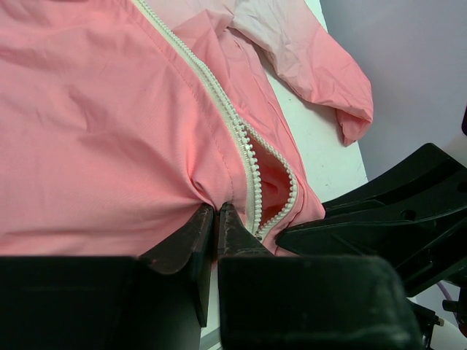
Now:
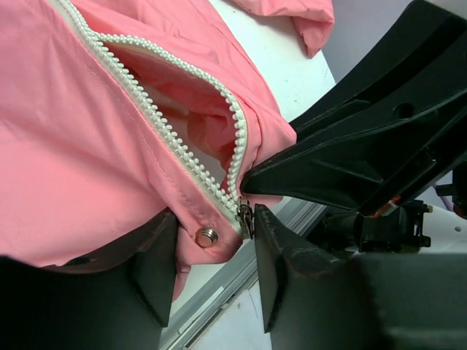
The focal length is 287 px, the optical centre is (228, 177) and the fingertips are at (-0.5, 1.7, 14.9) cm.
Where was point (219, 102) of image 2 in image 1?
[277, 175]
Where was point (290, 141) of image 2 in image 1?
[319, 216]
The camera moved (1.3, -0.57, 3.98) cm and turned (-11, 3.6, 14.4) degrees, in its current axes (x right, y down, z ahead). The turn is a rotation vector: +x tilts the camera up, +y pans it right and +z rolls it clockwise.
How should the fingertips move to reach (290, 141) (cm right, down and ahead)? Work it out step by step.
In image 1: (319, 216)
Lens distortion: small
With the camera's turn undone = (319, 216) rotated by (11, -3.6, -14.4) degrees = (299, 140)
Disparity in x = 299 - 290 = 9 px, too small to triangulate
Depth ≈ 14.0 cm
Right of the camera = (x - centre x) · depth / focal length = (290 - 228) · 14.0 / 287 = 3.0 cm
Down from the camera = (y - centre y) · depth / focal length = (141 - 177) · 14.0 / 287 = -1.8 cm
Offset = (right, down, depth) - fingertips = (3.0, -1.8, 14.0) - (-0.5, 1.7, 14.9) = (3.5, -3.5, -0.9) cm
Between the fingers? no
